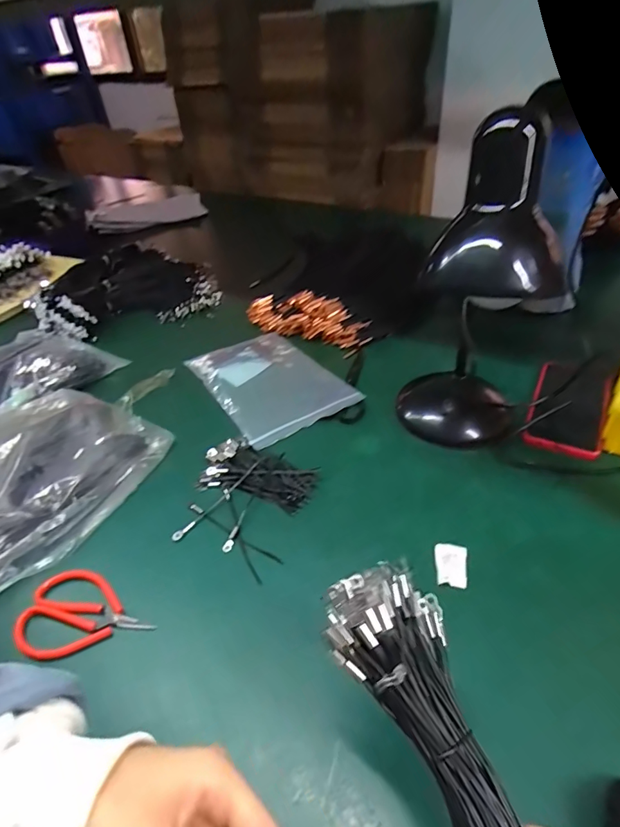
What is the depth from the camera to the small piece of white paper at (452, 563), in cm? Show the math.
Opposite edges: (451, 544), (451, 587)
Real size across the line of sight ≈ 3.9 cm
Size in the image = 587 - 544 = 43 px
Focal length ≈ 450 px
Depth = focal length · real size / size in the image = 450 · 3.9 / 43 = 40.8 cm
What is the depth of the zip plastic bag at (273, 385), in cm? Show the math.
Opposite edges: (184, 362), (363, 398)
Real size across the line of sight ≈ 25.3 cm
Size in the image = √((363 - 184)² + (398 - 362)²) = 183 px
Depth = focal length · real size / size in the image = 450 · 25.3 / 183 = 62.2 cm
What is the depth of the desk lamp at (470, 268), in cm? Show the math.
Opposite edges: (546, 117), (423, 440)
Real size across the line of sight ≈ 33.1 cm
Size in the image = √((546 - 423)² + (440 - 117)²) = 346 px
Depth = focal length · real size / size in the image = 450 · 33.1 / 346 = 43.0 cm
